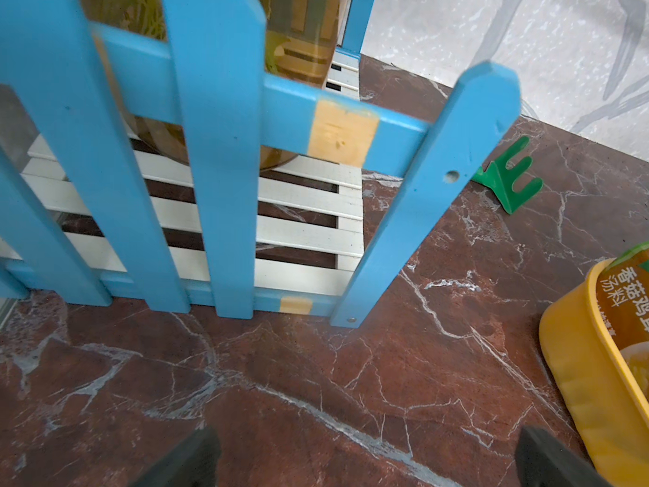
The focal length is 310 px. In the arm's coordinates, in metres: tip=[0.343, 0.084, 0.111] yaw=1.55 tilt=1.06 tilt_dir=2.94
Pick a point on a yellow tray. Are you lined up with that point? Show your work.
Yellow tray: pixel (628, 444)
Going straight down, the gripper lands at: (312, 461)
Offset right in the image: about 0.190 m
Offset up in the image: about 0.008 m
Image right, in the arm's axes = (cos(yaw), sin(yaw)) = (cos(1.55), sin(1.55)) = (0.021, 1.000)
Image up, in the arm's axes = (-sin(yaw), cos(yaw)) = (-1.000, 0.021)
Move = offset right * image right + offset up * image up = 0.190 * (0.021, 1.000) + 0.008 * (-1.000, 0.021) = (-0.004, 0.190) m
New position = tip + move = (0.343, 0.084) + (-0.004, 0.190) = (0.339, 0.274) m
Distance to move = sqrt((-0.004)^2 + 0.190^2) = 0.190 m
Lined up (within 0.02 m)? 0.190 >= 0.02, so no
